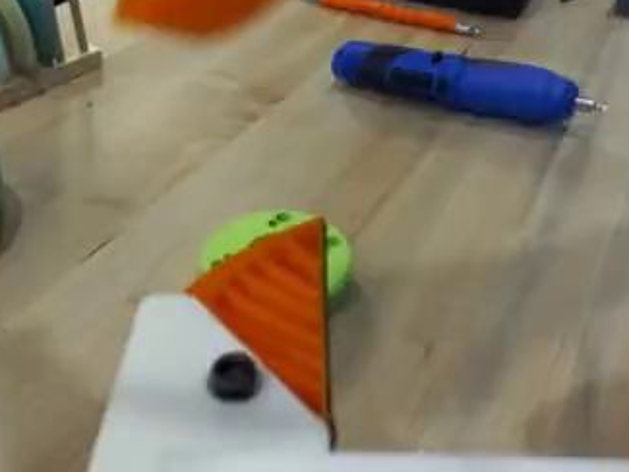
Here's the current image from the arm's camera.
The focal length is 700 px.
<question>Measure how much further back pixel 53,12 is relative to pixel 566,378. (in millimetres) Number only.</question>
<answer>223</answer>
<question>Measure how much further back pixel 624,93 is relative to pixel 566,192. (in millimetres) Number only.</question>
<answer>123</answer>
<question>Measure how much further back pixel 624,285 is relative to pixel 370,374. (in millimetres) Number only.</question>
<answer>56</answer>
